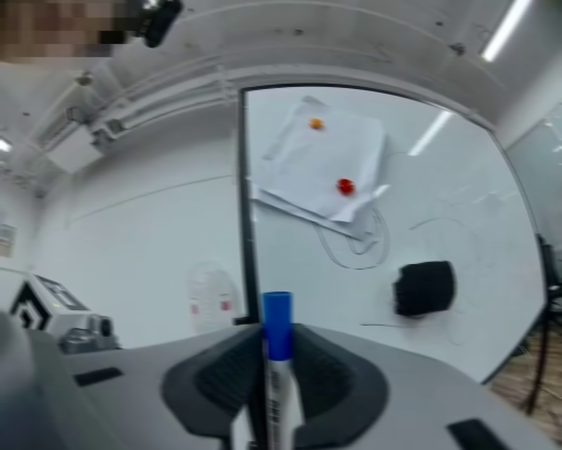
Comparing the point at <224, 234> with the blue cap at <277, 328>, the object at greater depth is the point at <224, 234>.
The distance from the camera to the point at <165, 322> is 0.955 metres.
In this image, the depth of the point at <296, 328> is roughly 0.075 metres.
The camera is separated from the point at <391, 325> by 0.210 metres.
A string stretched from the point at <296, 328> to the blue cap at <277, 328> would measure 0.010 metres.
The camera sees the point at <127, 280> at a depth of 1.087 metres.
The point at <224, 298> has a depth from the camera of 0.934 metres.
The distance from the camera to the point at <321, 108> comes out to 0.372 metres.
